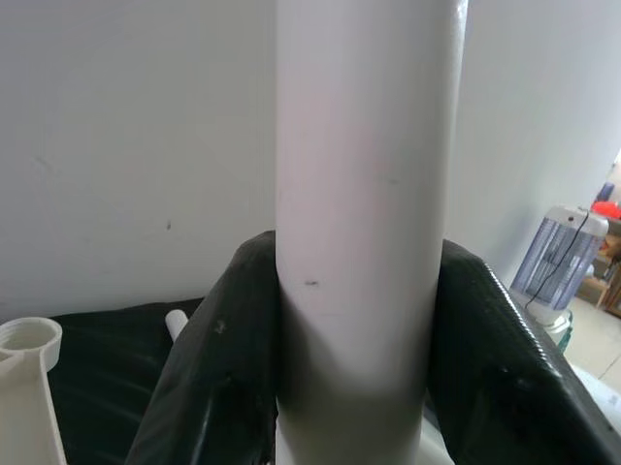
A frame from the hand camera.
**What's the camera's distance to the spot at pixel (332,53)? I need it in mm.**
~61 mm

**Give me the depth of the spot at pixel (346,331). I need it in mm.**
~66 mm

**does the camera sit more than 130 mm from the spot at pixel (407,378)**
no

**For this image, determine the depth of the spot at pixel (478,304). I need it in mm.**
~65 mm

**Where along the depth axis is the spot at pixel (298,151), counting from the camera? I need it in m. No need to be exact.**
~0.07 m

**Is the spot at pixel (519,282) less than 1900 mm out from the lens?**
yes

